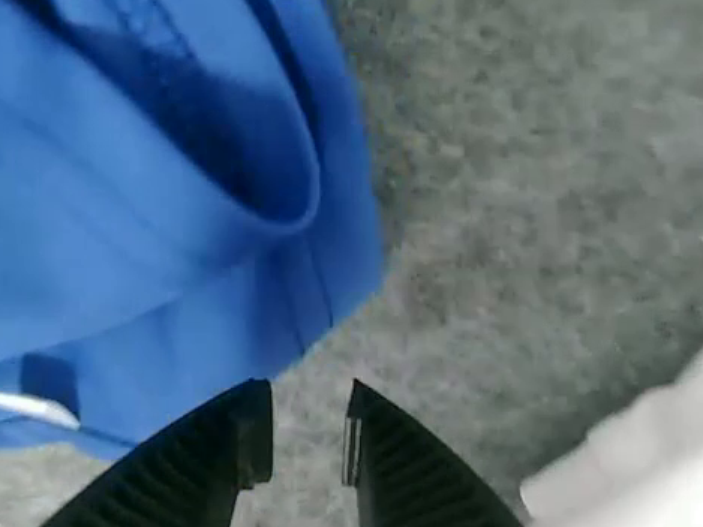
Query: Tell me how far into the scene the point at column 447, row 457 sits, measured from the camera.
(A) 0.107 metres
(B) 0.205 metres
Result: A
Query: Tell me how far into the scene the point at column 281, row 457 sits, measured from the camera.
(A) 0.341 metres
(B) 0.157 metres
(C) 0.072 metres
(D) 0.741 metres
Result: B
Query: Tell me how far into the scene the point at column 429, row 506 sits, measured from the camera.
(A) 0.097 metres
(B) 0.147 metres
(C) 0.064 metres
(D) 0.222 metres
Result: A
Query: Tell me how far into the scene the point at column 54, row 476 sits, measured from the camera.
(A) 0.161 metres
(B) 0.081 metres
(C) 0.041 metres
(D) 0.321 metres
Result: A
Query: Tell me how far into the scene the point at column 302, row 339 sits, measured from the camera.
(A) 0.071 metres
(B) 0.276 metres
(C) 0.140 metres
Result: C
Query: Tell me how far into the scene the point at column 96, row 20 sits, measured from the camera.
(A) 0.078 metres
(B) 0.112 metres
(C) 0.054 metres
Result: B
